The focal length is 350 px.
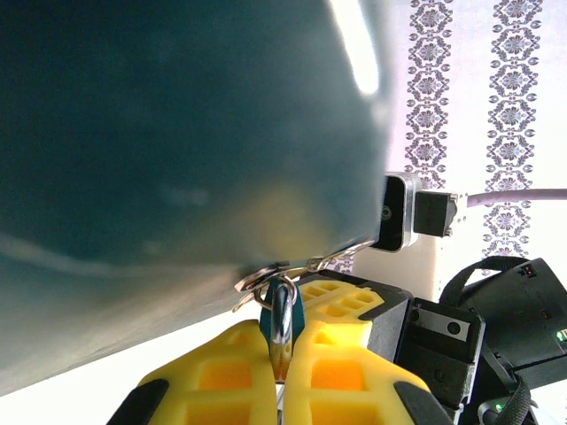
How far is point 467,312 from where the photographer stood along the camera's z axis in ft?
0.567

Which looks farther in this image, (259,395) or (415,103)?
(415,103)

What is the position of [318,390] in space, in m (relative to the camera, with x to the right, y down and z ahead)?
(0.007, 0.031, 0.062)

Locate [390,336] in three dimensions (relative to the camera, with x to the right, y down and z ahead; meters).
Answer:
(0.050, 0.054, 0.154)

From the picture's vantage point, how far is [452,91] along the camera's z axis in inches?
24.23

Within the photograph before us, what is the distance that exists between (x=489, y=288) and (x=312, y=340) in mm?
190

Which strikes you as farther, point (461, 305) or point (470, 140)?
point (470, 140)

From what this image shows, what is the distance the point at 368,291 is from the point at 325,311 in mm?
31

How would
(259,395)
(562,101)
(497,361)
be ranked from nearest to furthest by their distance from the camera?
(259,395) < (497,361) < (562,101)

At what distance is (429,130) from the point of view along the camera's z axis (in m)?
0.627

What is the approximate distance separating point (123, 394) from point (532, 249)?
0.650 m

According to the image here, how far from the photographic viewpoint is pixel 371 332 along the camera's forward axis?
0.139m

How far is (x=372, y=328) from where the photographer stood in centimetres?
13.9

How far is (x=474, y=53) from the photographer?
0.604 metres

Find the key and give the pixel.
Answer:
[345, 255]

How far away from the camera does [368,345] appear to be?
13.9 centimetres

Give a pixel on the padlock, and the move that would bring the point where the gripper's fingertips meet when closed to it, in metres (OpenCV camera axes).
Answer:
(283, 312), offset (0.001, -0.012, -0.014)

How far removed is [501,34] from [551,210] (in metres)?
0.310

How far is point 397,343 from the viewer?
16.3 centimetres
